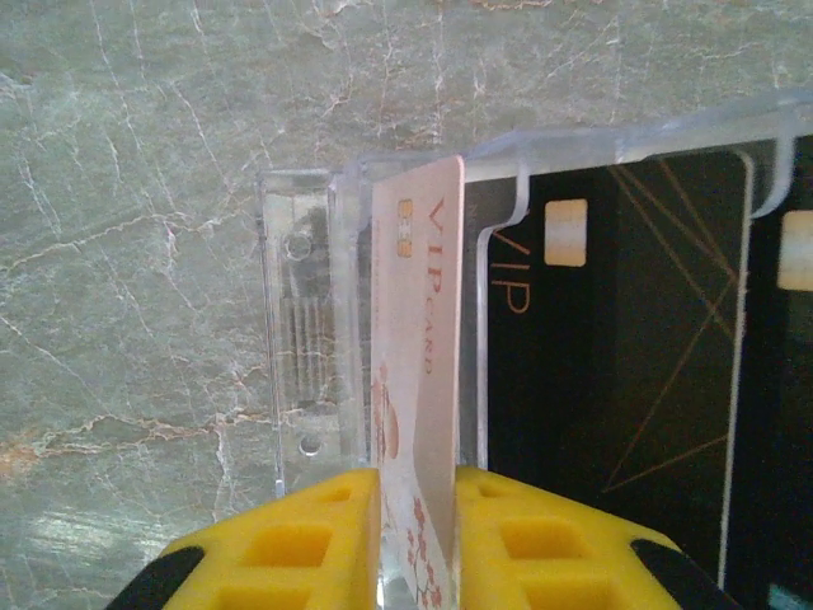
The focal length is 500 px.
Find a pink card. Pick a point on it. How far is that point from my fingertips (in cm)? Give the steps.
Where the fingertips would meet: pixel (413, 487), depth ≈ 9.3 cm
Pink card: pixel (416, 203), depth ≈ 8.9 cm
Forward = object depth - fingertip depth = 8.9 - 9.3 = -0.4 cm
Right of the fingertips ≈ 0.0 cm
Down from the fingertips ≈ -5.3 cm
Total distance = sqrt(forward^2 + right^2 + down^2) = sqrt((-0.4)^2 + 0.0^2 + (-5.3)^2) = 5.3 cm
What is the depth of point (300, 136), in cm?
14.4
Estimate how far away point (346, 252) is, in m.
0.15
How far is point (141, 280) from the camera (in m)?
0.14
